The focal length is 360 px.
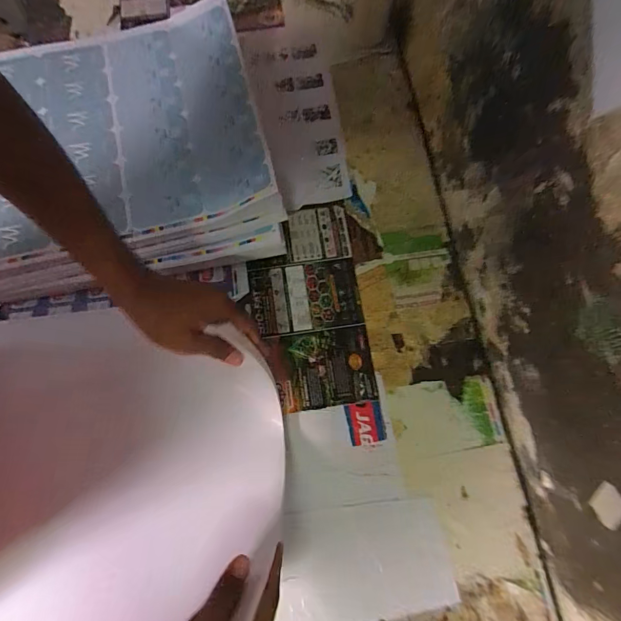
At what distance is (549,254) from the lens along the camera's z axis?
34.7cm

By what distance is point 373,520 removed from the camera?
1.342 feet

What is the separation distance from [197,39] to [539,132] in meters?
0.504

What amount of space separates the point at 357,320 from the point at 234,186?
9.67 inches

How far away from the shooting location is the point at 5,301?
0.479 m

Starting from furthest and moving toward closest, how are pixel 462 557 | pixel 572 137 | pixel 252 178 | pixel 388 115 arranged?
pixel 388 115 → pixel 252 178 → pixel 462 557 → pixel 572 137

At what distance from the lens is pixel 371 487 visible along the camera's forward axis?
419mm

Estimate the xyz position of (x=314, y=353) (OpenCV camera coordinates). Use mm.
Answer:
(6, 54, 464)

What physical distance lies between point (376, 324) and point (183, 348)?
24.1cm

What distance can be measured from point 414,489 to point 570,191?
0.340 metres

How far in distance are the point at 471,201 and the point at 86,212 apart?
42.8 centimetres

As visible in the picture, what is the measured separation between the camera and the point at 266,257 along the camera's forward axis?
1.626ft

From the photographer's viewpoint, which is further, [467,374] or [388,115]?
[388,115]

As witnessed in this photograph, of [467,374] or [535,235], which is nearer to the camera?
[535,235]

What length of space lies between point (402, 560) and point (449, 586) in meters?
0.053

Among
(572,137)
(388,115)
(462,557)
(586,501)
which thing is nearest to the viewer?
(572,137)

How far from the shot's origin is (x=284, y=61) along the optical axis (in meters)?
0.613

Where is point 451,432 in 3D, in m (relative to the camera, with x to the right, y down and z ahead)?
(0.169, 0.145, 0.436)

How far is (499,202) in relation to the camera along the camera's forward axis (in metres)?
0.408

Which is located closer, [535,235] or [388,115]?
[535,235]

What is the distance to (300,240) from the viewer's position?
1.660 ft

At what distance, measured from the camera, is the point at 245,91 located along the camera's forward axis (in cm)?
53.3

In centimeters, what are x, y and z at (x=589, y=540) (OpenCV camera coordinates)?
(26.2, 21.6, 34.2)
